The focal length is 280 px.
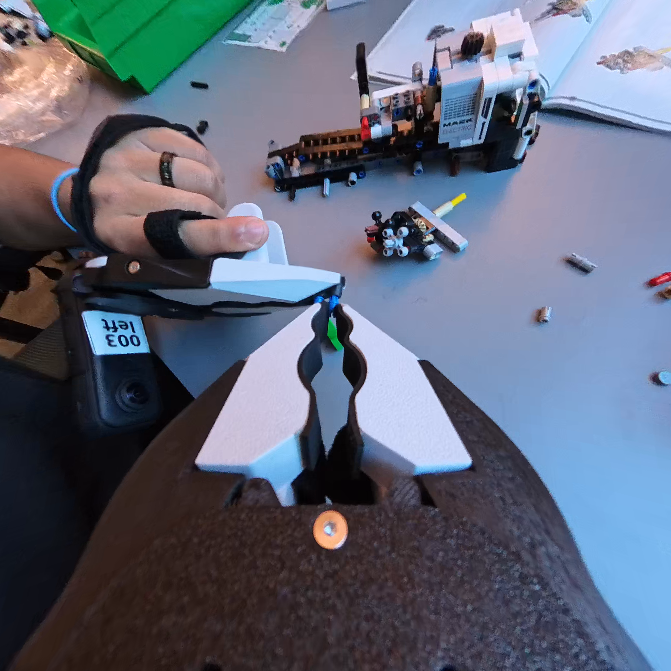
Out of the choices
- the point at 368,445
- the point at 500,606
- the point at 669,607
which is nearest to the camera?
the point at 500,606

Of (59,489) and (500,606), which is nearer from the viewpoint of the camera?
(500,606)

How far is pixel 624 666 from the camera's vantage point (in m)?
0.039

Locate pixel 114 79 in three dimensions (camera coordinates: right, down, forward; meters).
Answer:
(-0.338, -0.392, 0.431)

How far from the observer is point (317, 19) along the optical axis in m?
0.357

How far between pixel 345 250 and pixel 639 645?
0.268m

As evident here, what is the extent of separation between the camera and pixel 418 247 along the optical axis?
19.6cm

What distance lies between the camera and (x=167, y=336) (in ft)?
0.804

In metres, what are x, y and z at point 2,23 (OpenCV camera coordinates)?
(-0.822, -0.770, 0.695)

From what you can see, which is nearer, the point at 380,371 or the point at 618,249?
the point at 380,371

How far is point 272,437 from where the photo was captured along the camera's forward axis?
0.229 feet

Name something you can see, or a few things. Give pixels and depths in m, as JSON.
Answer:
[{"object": "green box", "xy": [127, 36], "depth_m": 0.342}, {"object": "half-built truck", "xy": [417, 134], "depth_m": 0.215}, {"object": "grey table", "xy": [508, 363], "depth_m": 0.177}, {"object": "open instruction booklet", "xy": [599, 65], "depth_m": 0.227}]

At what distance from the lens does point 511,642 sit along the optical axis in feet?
0.126

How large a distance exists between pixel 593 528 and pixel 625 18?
394mm

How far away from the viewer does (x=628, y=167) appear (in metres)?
0.201

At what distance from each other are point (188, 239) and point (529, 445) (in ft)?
0.716

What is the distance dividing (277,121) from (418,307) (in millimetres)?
268

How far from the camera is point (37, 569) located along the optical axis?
15.3cm
